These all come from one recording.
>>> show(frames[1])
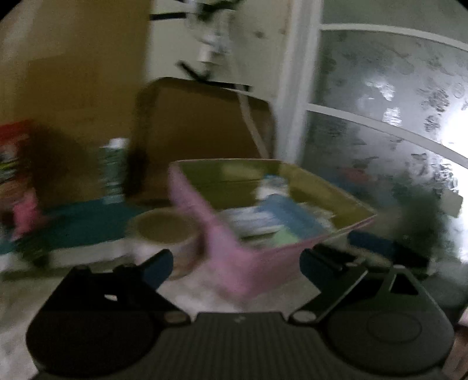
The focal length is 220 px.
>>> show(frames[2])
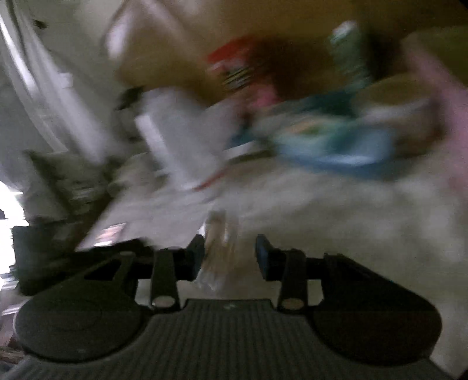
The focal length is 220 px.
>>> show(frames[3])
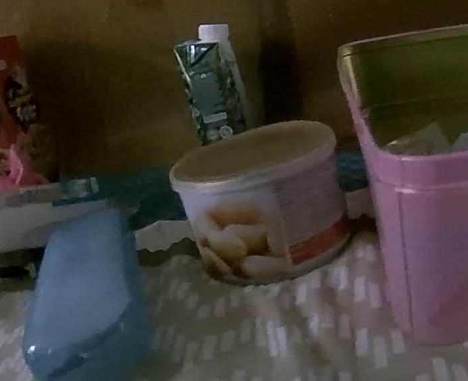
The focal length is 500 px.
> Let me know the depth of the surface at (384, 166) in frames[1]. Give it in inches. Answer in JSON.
{"value_in": 16.3}
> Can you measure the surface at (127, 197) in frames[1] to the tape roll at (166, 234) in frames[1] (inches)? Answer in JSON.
{"value_in": 9.5}
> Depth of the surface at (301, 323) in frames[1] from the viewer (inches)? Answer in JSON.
{"value_in": 2.2}
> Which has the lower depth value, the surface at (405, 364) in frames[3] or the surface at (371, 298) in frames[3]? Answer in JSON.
{"value": "surface at (405, 364) in frames[3]"}
